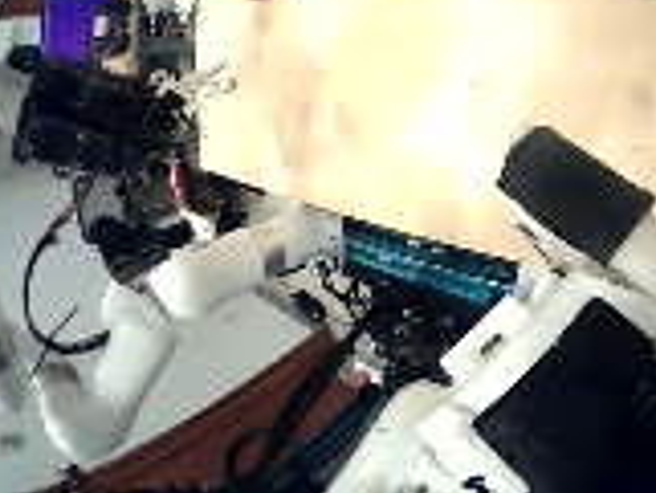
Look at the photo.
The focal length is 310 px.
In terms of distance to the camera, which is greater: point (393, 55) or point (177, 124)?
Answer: From the camera's viewpoint, the farther of point (393, 55) and point (177, 124) is point (393, 55).
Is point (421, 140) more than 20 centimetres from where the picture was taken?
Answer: Yes.
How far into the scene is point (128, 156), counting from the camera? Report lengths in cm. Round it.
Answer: From where the picture was taken, point (128, 156) is about 25 centimetres away.
